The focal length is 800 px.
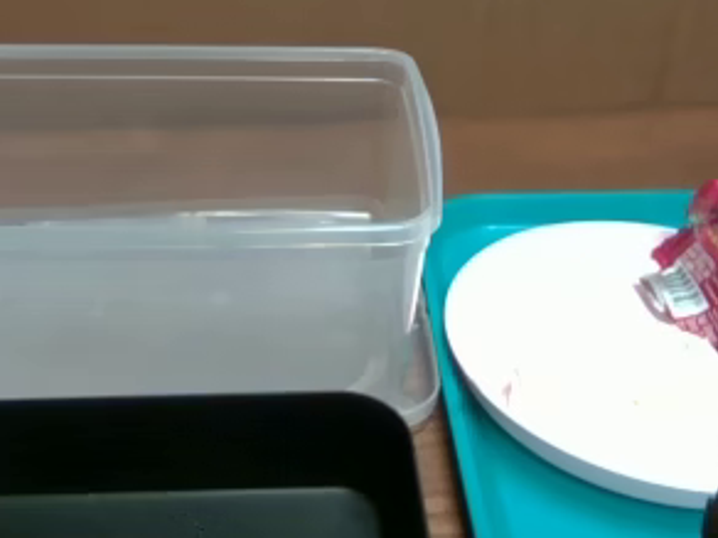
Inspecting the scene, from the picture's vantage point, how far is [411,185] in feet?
1.106

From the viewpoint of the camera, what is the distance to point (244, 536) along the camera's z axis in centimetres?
28.9

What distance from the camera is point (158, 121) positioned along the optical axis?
439 millimetres

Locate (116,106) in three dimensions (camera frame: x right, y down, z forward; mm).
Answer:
(-134, -90, 433)

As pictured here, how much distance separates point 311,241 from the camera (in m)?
0.272

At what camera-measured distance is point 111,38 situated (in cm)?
56.8

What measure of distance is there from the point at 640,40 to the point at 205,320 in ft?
1.503

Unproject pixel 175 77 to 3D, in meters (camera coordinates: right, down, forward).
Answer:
(-0.099, -0.104, 0.424)

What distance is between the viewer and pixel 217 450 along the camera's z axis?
29.8 centimetres

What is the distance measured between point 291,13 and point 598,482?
1.310 feet

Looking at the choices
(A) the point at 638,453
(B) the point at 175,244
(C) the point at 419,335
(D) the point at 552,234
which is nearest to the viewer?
(B) the point at 175,244

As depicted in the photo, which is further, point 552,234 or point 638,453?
point 552,234

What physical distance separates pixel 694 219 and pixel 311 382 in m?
0.210

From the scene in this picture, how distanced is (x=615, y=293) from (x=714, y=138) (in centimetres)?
25.0

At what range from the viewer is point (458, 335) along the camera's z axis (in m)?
0.357

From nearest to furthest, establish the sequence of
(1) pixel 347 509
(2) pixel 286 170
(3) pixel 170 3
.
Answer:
1. (1) pixel 347 509
2. (2) pixel 286 170
3. (3) pixel 170 3

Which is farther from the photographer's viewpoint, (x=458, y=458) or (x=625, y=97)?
(x=625, y=97)

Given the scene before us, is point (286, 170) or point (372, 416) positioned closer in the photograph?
point (372, 416)

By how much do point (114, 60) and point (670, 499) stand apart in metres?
0.335

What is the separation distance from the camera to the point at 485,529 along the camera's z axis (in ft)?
0.921

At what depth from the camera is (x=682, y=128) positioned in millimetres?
608

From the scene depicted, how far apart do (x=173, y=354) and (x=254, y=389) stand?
0.118ft

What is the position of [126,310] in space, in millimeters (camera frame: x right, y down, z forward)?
(-86, 15, 292)
